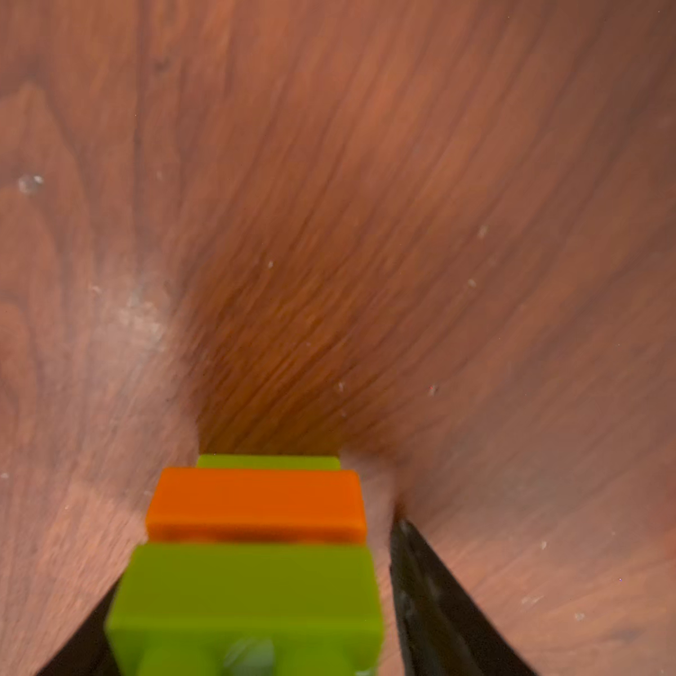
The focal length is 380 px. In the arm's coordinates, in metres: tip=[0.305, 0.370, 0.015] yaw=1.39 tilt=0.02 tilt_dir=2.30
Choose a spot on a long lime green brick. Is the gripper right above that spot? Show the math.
Long lime green brick: at (210, 606)
Spot straight below the gripper: (294, 539)
Gap right in the picture ~ -0.011 m
Gap up in the picture ~ 0.035 m, ignoring height (the point only appears below the landing spot because of the viewpoint)
Picture right, in the arm's axes = (cos(yaw), sin(yaw)) = (cos(1.39), sin(1.39)) = (0.180, 0.984)
Picture up, in the arm's axes = (-sin(yaw), cos(yaw)) = (-0.984, 0.180)
Move = gap right * picture right + gap up * picture up = -0.011 * (0.180, 0.984) + 0.035 * (-0.984, 0.180) = (-0.036, -0.005) m
Target = tip + move = (0.305, 0.370) + (-0.036, -0.005) = (0.269, 0.365) m
Distance to move = sqrt((-0.036)**2 + (-0.005)**2) = 0.036 m
Lined up (within 0.02 m)? 0.036 >= 0.02, so no
